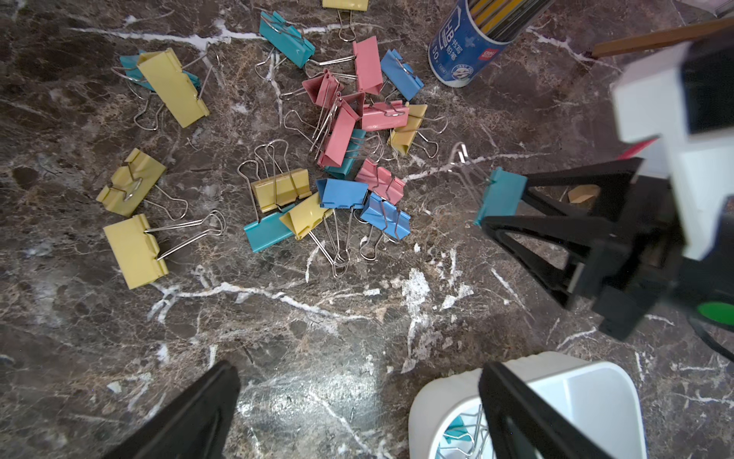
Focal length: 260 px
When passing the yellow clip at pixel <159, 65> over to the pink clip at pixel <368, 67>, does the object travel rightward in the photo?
yes
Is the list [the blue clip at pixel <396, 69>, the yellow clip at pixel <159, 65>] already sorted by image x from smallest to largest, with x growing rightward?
no
